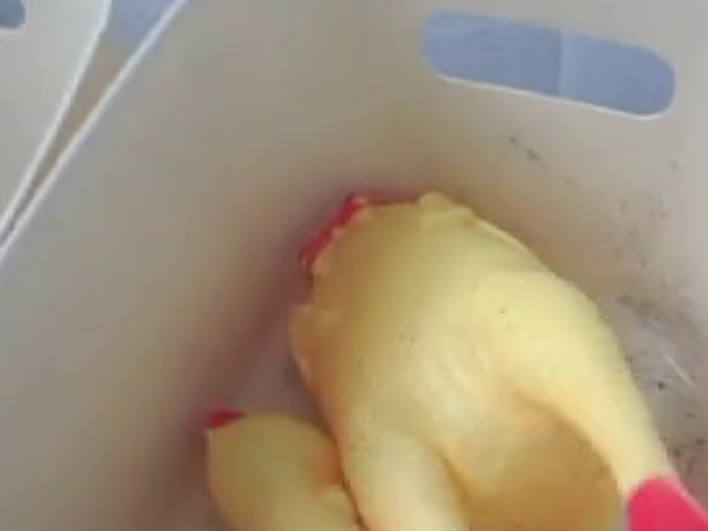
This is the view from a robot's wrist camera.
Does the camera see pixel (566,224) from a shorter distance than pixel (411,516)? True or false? false
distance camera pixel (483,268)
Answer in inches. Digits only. 14.2
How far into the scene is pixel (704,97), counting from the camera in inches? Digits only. 13.7
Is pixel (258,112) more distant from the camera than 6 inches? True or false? true
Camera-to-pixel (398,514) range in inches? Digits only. 12.4
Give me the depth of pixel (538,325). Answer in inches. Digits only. 12.7
